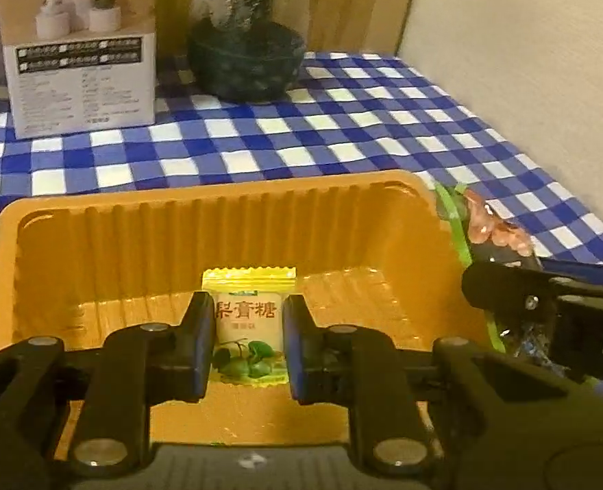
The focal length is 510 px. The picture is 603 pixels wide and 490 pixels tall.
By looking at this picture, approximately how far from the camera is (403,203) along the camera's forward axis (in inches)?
13.55

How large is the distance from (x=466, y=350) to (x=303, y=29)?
0.46 meters

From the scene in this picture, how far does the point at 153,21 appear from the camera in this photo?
15.14 inches

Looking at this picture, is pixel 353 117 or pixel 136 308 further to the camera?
pixel 353 117

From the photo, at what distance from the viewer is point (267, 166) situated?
441 mm

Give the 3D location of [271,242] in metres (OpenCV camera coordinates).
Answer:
(-0.019, -0.002, 0.326)

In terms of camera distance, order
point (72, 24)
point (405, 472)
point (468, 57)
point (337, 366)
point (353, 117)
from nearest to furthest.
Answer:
point (405, 472) < point (337, 366) < point (72, 24) < point (353, 117) < point (468, 57)

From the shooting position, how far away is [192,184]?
0.40 meters

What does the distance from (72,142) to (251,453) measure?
41.1cm

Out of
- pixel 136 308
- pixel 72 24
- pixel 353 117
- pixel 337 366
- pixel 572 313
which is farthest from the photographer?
pixel 353 117

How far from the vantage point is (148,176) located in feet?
1.31

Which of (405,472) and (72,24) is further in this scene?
(72,24)

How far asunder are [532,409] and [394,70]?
0.66 meters

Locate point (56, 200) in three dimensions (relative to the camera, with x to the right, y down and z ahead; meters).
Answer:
(-0.138, -0.023, 0.265)

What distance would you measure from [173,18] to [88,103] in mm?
179

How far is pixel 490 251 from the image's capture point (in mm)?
198

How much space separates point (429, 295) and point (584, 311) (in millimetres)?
202

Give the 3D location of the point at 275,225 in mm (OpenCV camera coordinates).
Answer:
(-16, -12, 321)

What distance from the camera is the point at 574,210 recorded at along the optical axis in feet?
1.59

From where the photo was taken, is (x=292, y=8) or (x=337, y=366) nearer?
(x=337, y=366)

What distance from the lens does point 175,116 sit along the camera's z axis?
474 mm

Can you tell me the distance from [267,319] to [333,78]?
51.1cm

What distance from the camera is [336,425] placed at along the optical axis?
0.890 feet
